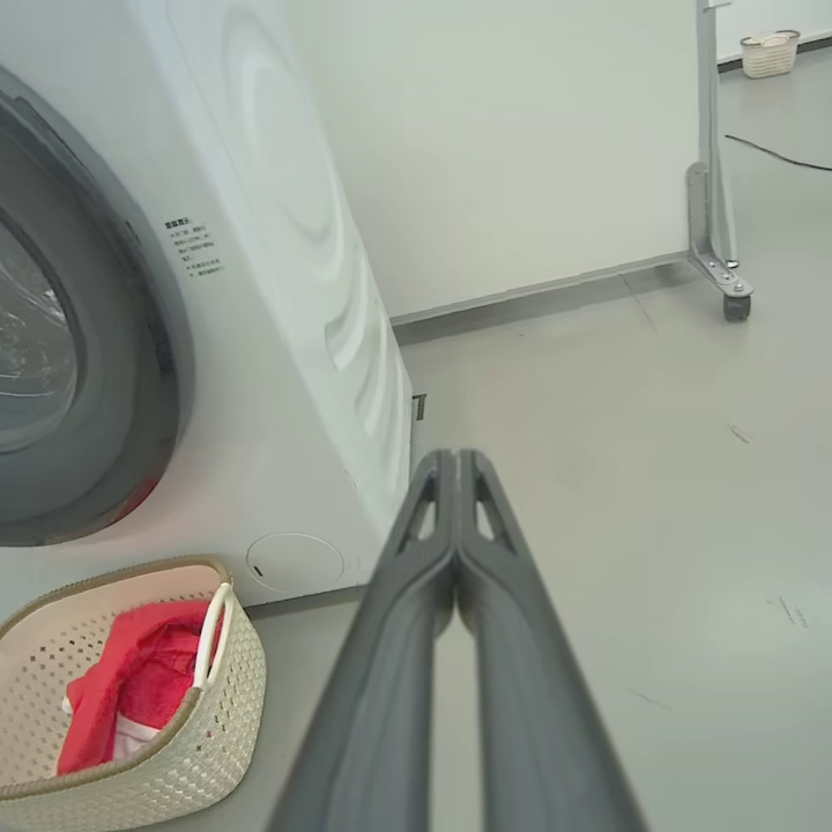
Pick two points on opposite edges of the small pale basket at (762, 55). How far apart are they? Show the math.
True size ≈ 20.1 cm
Edges: (741, 59), (796, 50)
Size in the image = √((796 - 741)² + (59 - 50)²) = 56 px
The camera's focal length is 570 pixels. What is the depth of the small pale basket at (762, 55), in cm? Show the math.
Distance = focal length · true size / size in the image = 570 · 20.1 / 56 = 204.6 cm
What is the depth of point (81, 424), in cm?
49.2
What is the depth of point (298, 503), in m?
0.558
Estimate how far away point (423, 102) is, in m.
0.828
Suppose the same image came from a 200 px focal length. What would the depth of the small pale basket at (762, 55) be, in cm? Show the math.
Distance = focal length · true size / size in the image = 200 · 20.1 / 56 = 71.8 cm
